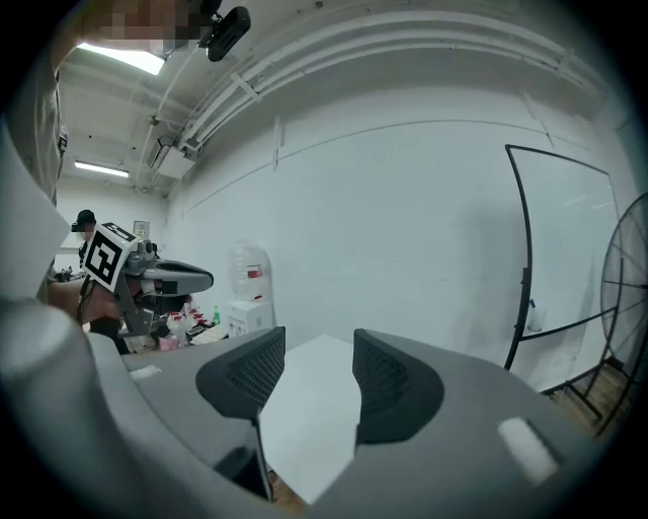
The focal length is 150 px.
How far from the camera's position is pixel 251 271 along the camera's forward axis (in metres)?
1.127

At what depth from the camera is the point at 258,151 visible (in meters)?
1.385

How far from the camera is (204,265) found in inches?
73.62

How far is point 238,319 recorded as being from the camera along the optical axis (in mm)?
1048

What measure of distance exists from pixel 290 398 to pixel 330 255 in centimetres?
81.7

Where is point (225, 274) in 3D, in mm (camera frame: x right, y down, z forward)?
(-1147, 195, 1600)

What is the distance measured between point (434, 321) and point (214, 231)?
2.409 metres

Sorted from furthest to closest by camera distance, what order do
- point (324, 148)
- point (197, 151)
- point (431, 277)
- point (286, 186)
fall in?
point (197, 151) > point (286, 186) > point (324, 148) > point (431, 277)

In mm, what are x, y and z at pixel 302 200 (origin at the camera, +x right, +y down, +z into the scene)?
(-167, -441, 1134)

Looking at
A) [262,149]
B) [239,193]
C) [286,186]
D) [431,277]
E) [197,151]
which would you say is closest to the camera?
[431,277]

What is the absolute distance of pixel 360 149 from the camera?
93.2 centimetres

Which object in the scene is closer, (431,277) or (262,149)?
(431,277)

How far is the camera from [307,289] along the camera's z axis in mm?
1116

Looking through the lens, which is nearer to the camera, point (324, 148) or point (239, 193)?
point (324, 148)

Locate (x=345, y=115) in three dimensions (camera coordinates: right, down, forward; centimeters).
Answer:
(17.8, -116.3, 98.0)

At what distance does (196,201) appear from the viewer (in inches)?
81.72

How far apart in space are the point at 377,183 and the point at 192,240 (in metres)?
2.802

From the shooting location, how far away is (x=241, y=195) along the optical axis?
1.476m

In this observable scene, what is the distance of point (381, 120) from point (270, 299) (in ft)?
5.500

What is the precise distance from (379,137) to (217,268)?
6.998 feet

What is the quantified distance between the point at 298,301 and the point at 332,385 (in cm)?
75.0

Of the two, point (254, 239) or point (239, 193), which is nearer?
point (254, 239)

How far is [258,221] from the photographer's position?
4.414 ft
